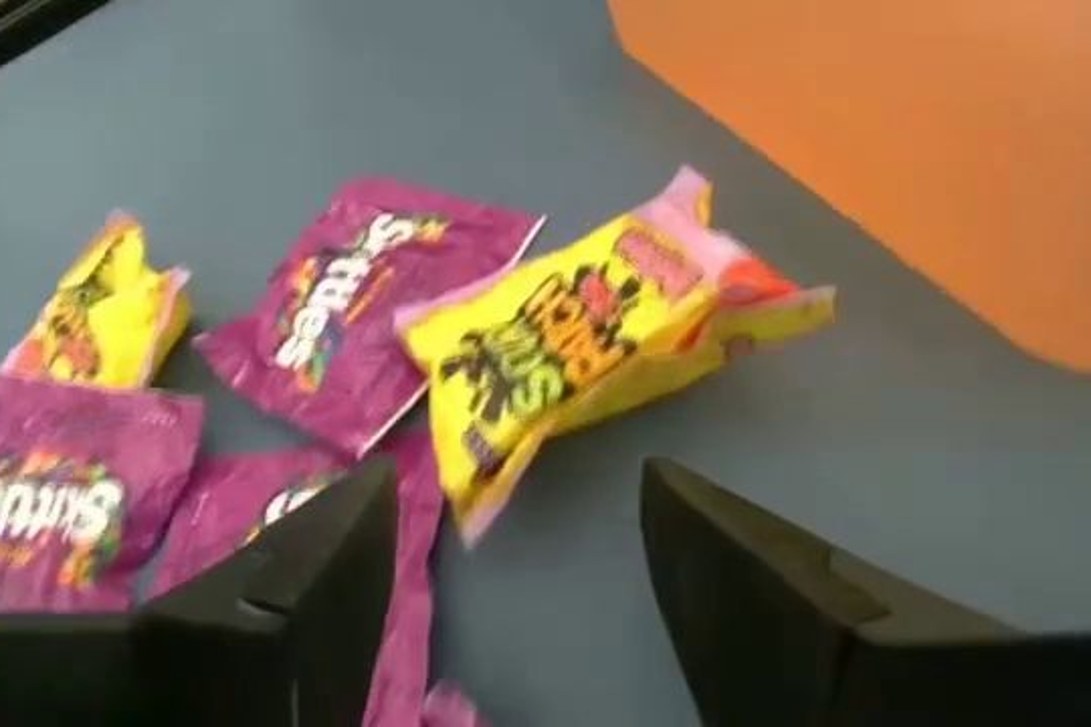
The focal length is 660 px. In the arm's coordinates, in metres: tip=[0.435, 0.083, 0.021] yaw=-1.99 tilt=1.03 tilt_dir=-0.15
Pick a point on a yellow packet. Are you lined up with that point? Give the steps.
Yellow packet: at (580, 344)
Where the gripper would land, going straight down: (570, 528)
Offset right in the image ≈ 0.011 m
Offset up in the image ≈ 0.025 m
Image right, in the arm's axes = (cos(yaw), sin(yaw)) = (cos(-1.99), sin(-1.99)) = (-0.407, -0.913)
Image up, in the arm's axes = (-sin(yaw), cos(yaw)) = (0.913, -0.407)
Move = offset right * image right + offset up * image up = 0.011 * (-0.407, -0.913) + 0.025 * (0.913, -0.407) = (0.018, -0.020) m
Goal = tip + move = (0.435, 0.083) + (0.018, -0.020) = (0.453, 0.063) m
Distance to move = sqrt(0.018^2 + (-0.020)^2) = 0.027 m
Lined up (within 0.02 m)? 0.027 >= 0.02, so no
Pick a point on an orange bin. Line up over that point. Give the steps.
Orange bin: at (906, 142)
Where the gripper would land, going straight down: (570, 528)
Offset right in the image ≈ 0.072 m
Offset up in the image ≈ 0.050 m
Image right, in the arm's axes = (cos(yaw), sin(yaw)) = (cos(-1.99), sin(-1.99)) = (-0.407, -0.913)
Image up, in the arm's axes = (-sin(yaw), cos(yaw)) = (0.913, -0.407)
Move = offset right * image right + offset up * image up = 0.072 * (-0.407, -0.913) + 0.050 * (0.913, -0.407) = (0.016, -0.086) m
Goal = tip + move = (0.435, 0.083) + (0.016, -0.086) = (0.451, -0.003) m
Distance to move = sqrt(0.016^2 + (-0.086)^2) = 0.087 m
Lined up before moving (within 0.02 m)? 0.087 >= 0.02, so no
